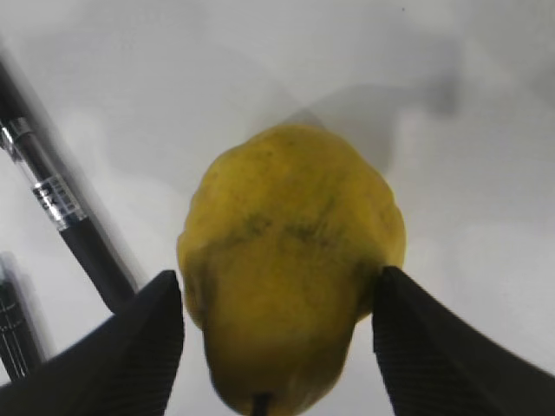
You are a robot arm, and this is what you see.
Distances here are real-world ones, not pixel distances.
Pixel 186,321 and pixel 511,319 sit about 5 inches from each other.
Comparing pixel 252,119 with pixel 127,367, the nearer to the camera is pixel 127,367.
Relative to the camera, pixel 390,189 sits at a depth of 6 inches.
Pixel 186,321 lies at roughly 7 inches from the camera.
